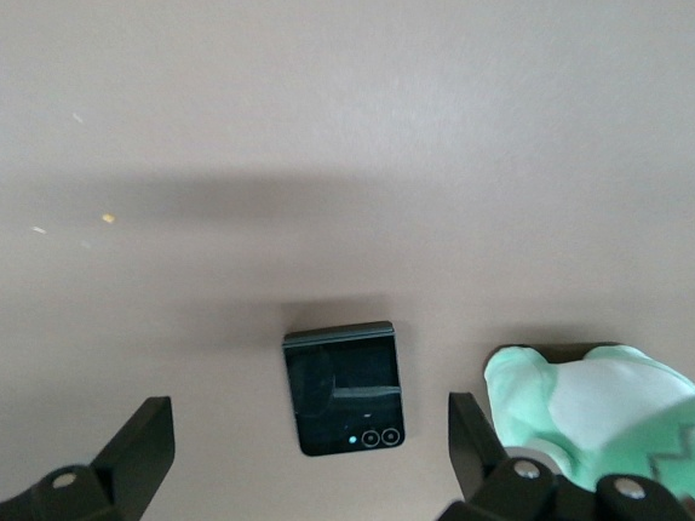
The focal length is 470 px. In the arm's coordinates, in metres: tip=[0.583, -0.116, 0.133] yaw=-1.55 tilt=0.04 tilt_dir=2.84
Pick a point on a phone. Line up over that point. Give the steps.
Phone: at (345, 389)
Where the gripper would land: (325, 291)
Gap right in the image ≈ 0.013 m
Gap up in the image ≈ -0.059 m
Image right, in the arm's axes = (cos(yaw), sin(yaw)) = (cos(-1.55), sin(-1.55)) = (0.021, -1.000)
Image up, in the arm's axes = (-sin(yaw), cos(yaw)) = (1.000, 0.021)
Move = gap right · image right + gap up · image up = 0.013 · (0.021, -1.000) + (-0.059) · (1.000, 0.021) = (-0.059, -0.014) m
Target = tip + move = (0.583, -0.116) + (-0.059, -0.014) = (0.524, -0.130) m
Distance to move = √((-0.059)² + (-0.014)²) = 0.061 m
Lined up to begin with (within 0.02 m)? 0.061 ≥ 0.02, so no
